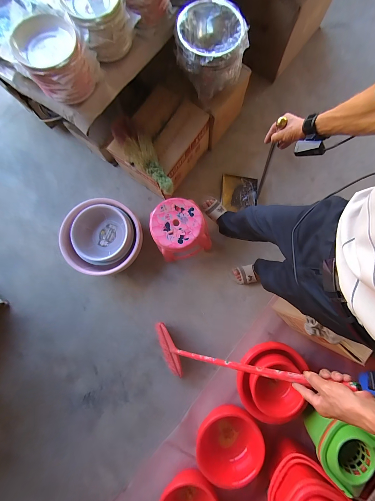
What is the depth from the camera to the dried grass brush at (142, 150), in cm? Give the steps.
Edge pixels: (117, 118), (169, 195)
Actual size across the view: about 43.1 cm
Size in pixels = sqrt((169 - 117)^2 + (195 - 118)^2) = 93 px
Focal length: about 220 px
Distance from the camera = focal length * actual size / size in pixels = 220 * 43.1 / 93 = 102.0 cm
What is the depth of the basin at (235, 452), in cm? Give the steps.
Edge pixels: (230, 404), (230, 489)
Actual size across the view: about 42.6 cm
Size in pixels = 489 - 404 = 85 px
Distance from the camera = focal length * actual size / size in pixels = 220 * 42.6 / 85 = 110.3 cm
